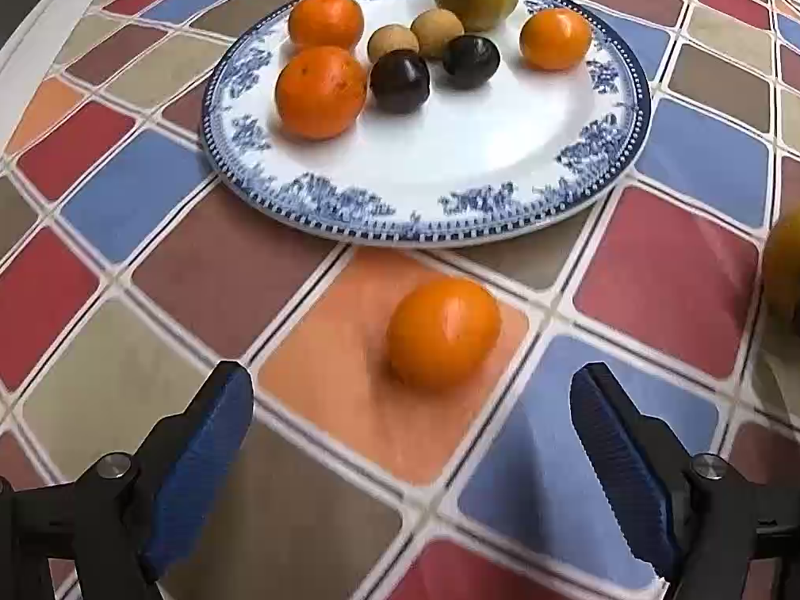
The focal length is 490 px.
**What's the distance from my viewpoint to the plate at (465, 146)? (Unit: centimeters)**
20 centimeters

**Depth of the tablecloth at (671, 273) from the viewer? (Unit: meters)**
0.17 meters

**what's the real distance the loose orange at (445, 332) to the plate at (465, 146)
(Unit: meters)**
0.10 meters

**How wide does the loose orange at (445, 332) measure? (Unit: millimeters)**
31 millimeters

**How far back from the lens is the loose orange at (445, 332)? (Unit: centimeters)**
13 centimeters

